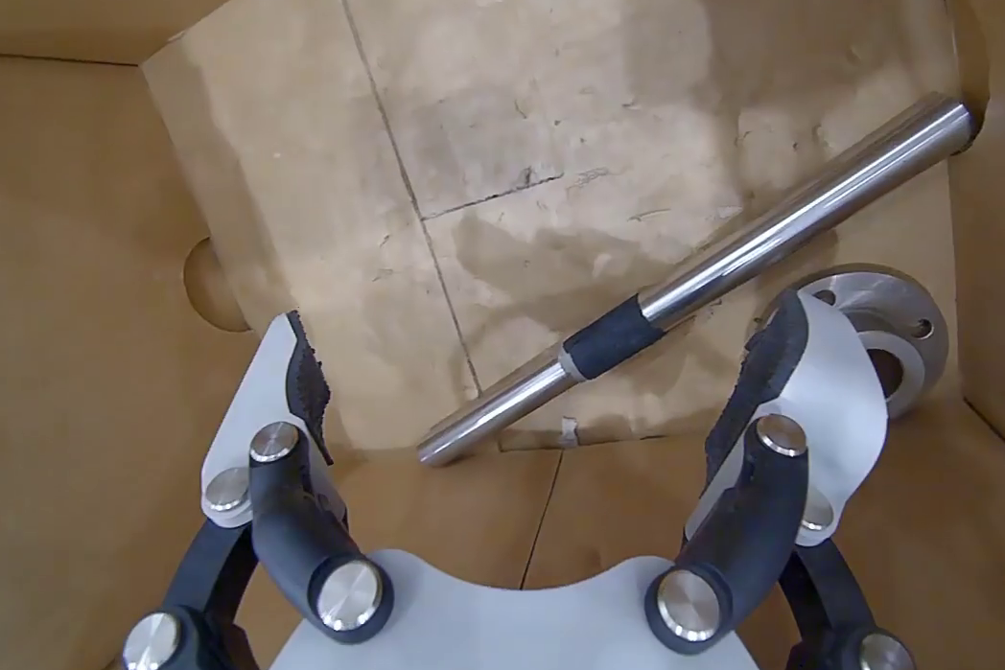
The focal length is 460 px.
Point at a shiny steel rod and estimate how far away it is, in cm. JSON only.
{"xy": [937, 126], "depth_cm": 11.3}
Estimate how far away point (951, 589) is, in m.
0.096
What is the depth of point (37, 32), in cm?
14.2
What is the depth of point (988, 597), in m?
0.091
